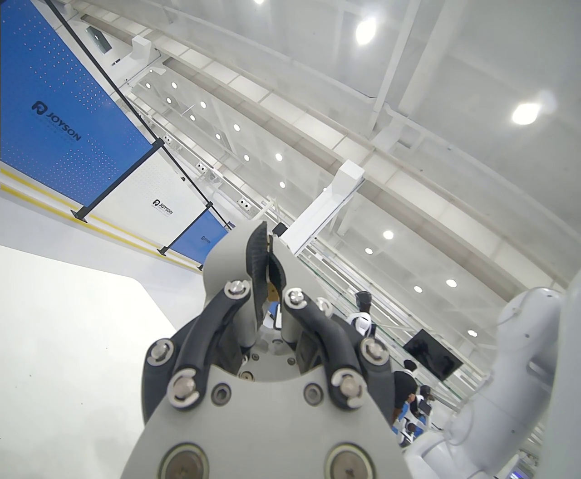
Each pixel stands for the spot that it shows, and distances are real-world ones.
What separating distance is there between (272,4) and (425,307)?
29.566ft

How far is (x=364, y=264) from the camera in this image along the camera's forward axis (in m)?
7.33

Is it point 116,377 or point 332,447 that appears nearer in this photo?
point 332,447

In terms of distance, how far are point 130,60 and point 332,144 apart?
676.2 cm

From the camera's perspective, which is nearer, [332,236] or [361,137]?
[361,137]

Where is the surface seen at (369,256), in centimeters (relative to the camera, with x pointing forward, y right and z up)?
(725.9, 318.2, -50.3)

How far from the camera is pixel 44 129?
55.72 inches

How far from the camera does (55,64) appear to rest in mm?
1234

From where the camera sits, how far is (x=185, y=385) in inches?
2.60

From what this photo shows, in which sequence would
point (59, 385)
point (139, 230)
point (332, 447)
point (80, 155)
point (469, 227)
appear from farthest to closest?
1. point (469, 227)
2. point (139, 230)
3. point (80, 155)
4. point (59, 385)
5. point (332, 447)

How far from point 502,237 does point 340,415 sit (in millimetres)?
6874

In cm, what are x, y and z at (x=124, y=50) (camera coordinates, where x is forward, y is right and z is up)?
(650.2, -490.9, 628.3)

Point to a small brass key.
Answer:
(272, 293)

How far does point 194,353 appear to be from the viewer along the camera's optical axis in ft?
0.25

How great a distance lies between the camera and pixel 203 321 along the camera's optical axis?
0.09 meters

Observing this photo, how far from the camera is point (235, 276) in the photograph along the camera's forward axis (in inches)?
4.19

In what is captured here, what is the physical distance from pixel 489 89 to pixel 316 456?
17.408 feet

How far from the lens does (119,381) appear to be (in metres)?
0.34
